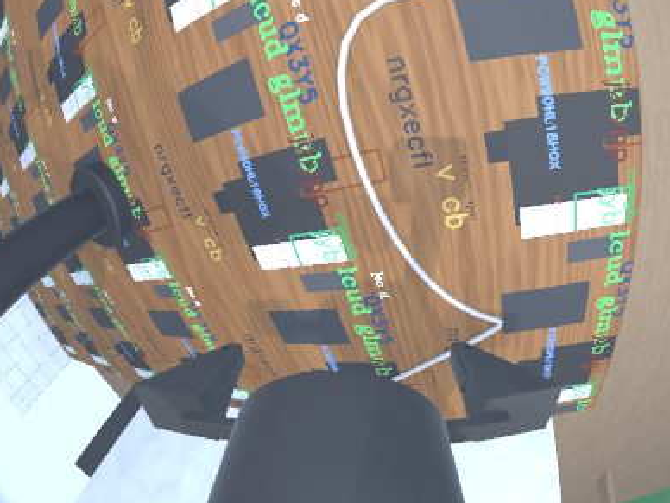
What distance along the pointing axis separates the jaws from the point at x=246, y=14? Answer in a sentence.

Depth-wise, along the approach, the point at x=246, y=14 lies in front of the fingers by 65mm.

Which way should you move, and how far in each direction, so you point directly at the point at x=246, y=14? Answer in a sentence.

To line the gripper up with the point at x=246, y=14, it should move 62mm to the left and 185mm up.

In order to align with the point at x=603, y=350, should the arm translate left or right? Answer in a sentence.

Measured against the claw, the point at x=603, y=350 lies right.

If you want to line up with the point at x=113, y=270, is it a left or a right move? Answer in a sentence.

Aligning the TCP with the point at x=113, y=270 requires a shift to the left.

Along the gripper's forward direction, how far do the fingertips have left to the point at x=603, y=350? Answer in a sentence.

Along the gripper's pointing direction, the point at x=603, y=350 lies ahead of the fingertips by 43mm.

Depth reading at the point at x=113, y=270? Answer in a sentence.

The distance from the camera to the point at x=113, y=270 is 320mm.

